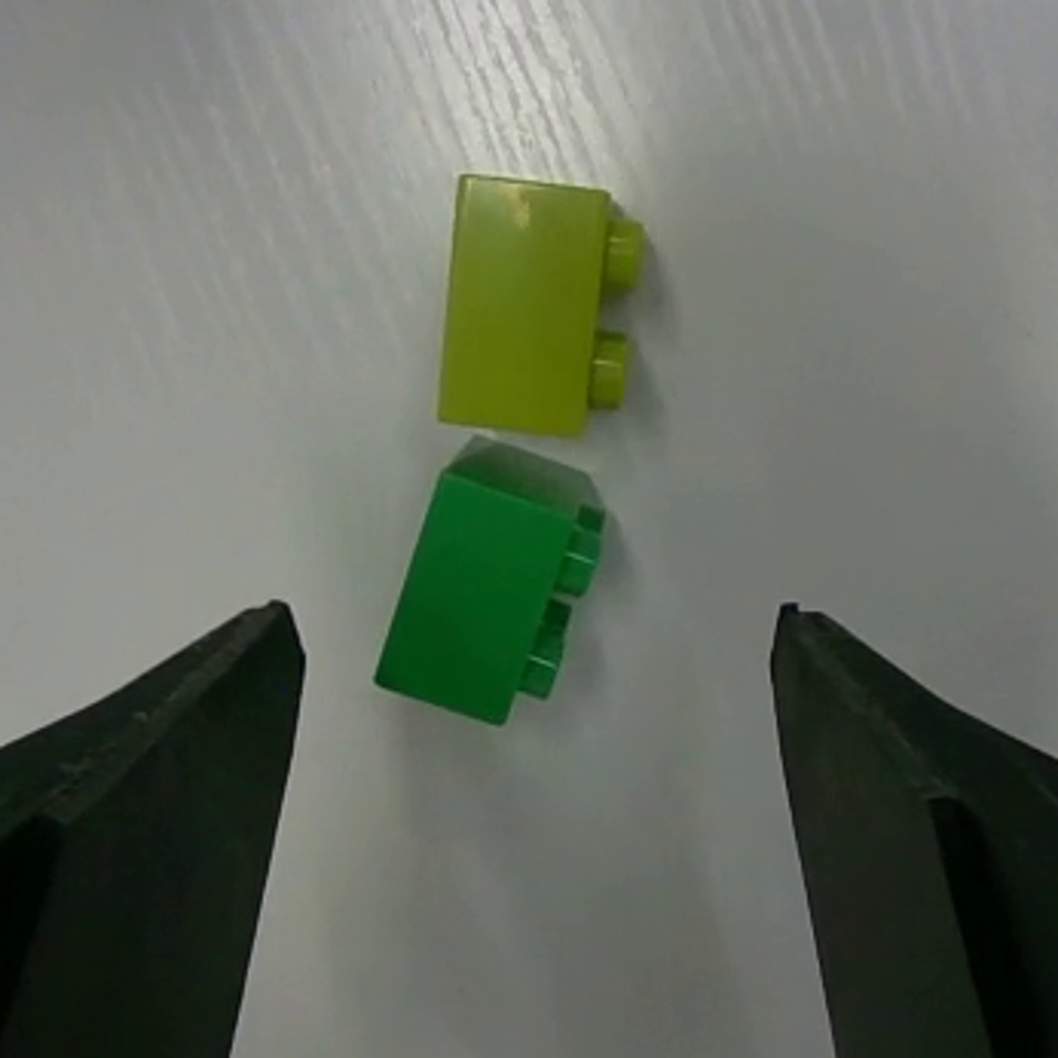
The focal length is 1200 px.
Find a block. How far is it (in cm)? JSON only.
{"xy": [530, 359], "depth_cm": 15.5}
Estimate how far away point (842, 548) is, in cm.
18.7
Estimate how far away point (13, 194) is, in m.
0.183
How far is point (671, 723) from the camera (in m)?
0.195
